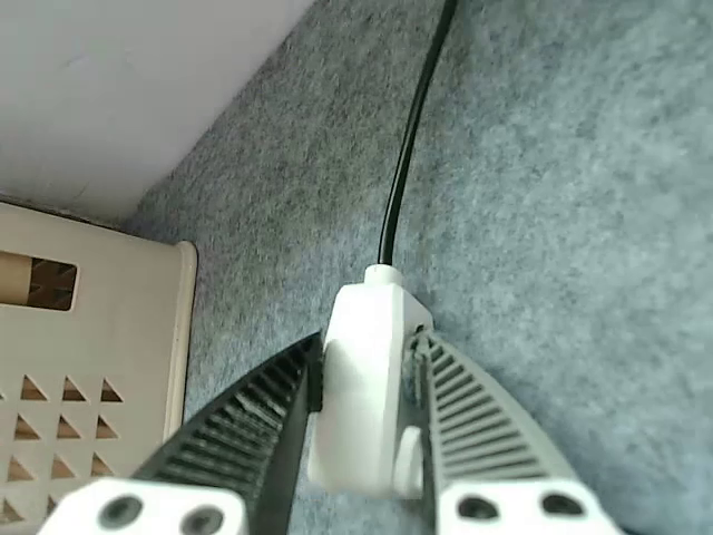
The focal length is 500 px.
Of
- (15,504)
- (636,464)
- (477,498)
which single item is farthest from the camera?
(15,504)

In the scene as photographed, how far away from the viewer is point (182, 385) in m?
0.32

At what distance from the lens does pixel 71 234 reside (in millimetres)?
313

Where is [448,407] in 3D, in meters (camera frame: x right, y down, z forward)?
(0.018, 0.028, 0.101)

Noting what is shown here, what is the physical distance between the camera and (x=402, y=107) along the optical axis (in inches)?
7.97

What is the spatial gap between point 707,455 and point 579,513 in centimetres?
5.3

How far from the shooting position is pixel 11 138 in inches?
15.39

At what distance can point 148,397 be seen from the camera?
31.4 centimetres

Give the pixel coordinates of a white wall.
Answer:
(124,78)

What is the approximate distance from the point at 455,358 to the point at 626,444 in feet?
0.15

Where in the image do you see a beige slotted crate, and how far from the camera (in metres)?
(90,369), 0.298 metres

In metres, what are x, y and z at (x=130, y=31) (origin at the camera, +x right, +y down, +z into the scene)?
(-0.140, -0.146, 0.314)

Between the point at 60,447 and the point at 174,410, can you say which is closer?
the point at 60,447

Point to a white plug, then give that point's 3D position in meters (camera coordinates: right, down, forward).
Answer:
(362, 414), at (0.002, 0.036, 0.124)

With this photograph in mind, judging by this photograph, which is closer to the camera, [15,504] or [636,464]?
[636,464]

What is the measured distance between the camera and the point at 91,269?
0.31 metres

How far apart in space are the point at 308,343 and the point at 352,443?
2.7cm

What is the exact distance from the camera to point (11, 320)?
27.9 cm

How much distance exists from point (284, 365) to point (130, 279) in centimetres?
24.8

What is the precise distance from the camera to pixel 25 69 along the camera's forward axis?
33.0 cm
